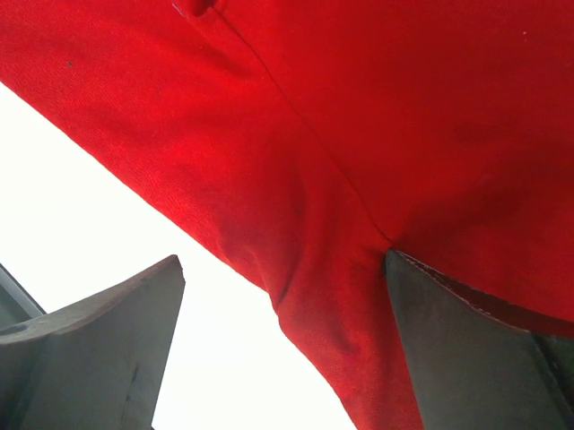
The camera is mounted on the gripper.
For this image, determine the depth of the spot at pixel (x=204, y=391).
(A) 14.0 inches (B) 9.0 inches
(B)
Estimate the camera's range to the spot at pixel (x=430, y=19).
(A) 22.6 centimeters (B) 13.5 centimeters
(B)
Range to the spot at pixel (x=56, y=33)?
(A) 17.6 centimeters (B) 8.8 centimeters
(A)
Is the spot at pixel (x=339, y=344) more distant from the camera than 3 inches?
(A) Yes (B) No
(A)
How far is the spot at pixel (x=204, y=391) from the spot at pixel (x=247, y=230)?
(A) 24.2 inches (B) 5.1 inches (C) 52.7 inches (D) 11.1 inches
(B)
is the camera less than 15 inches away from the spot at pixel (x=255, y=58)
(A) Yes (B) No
(A)
